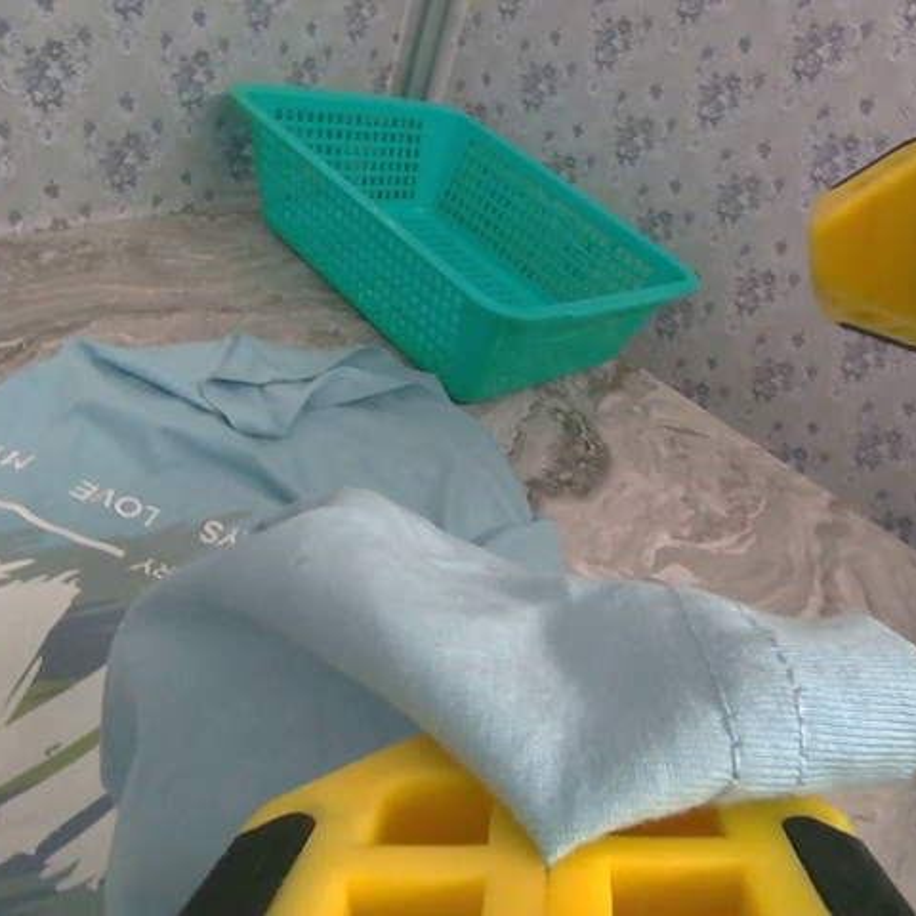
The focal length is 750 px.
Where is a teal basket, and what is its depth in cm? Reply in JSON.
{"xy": [502, 281], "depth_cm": 73.8}
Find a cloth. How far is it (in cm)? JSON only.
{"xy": [609, 705], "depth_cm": 6.8}
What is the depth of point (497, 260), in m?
0.754
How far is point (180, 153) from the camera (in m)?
0.624
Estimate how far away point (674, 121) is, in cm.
68.3
